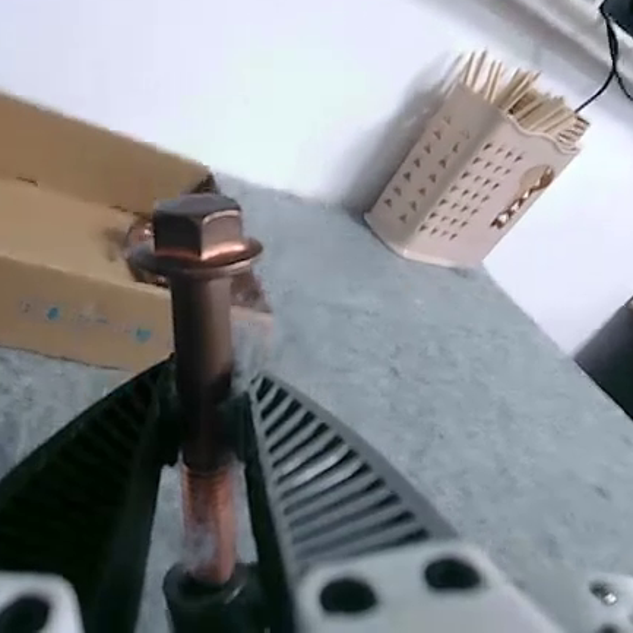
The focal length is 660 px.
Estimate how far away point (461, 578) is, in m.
0.076
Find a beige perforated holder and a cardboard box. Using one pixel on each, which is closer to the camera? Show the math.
Beige perforated holder: at (475, 173), depth ≈ 53.9 cm
Cardboard box: at (48, 187), depth ≈ 40.3 cm
Comparison: 40.3 < 53.9
Answer: cardboard box
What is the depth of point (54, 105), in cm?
45.7
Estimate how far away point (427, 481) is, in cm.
36.3
